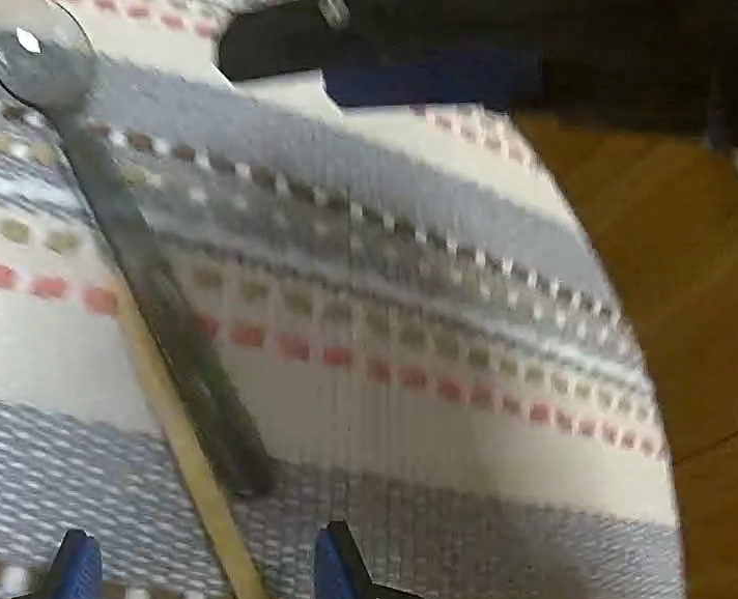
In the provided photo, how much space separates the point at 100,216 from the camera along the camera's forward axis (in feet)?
0.466

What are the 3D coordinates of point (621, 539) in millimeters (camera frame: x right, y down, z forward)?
(86, 73, 186)

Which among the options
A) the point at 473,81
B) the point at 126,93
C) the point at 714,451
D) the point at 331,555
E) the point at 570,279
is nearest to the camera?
the point at 331,555

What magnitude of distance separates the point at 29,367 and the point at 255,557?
6.1 centimetres

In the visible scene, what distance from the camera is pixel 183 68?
0.189 m

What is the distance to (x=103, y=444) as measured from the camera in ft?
0.381

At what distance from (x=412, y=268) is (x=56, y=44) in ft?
0.421

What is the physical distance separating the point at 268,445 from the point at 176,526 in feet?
0.093

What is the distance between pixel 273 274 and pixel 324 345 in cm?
2.3

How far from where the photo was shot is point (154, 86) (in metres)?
0.178

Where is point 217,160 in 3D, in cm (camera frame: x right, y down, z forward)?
(-4.1, -4.0, 17.4)

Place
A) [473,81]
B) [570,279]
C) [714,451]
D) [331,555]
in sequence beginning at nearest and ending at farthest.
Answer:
[331,555] → [473,81] → [570,279] → [714,451]

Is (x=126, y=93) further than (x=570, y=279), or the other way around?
(x=570, y=279)

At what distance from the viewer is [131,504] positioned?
0.113 meters

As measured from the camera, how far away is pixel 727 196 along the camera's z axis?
2.163 feet

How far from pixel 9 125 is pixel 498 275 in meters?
0.157

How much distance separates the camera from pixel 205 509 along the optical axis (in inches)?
4.72

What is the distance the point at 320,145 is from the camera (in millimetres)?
200

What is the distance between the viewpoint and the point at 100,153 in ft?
0.501

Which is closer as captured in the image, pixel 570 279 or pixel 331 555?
pixel 331 555

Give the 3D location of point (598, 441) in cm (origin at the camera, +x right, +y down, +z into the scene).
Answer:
(7.9, 4.4, 20.2)

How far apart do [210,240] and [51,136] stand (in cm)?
5.2

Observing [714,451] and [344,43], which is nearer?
[344,43]
